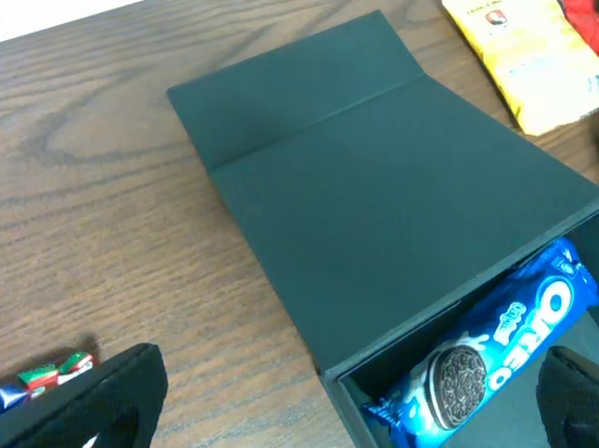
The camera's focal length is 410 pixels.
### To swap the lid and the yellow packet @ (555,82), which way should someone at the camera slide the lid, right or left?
Right.

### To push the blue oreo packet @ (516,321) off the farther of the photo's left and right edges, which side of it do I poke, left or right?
Right.

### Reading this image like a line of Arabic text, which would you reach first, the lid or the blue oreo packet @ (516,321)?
The blue oreo packet.

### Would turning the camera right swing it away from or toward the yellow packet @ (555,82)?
Toward.

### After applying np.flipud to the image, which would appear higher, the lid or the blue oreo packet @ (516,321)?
The blue oreo packet.

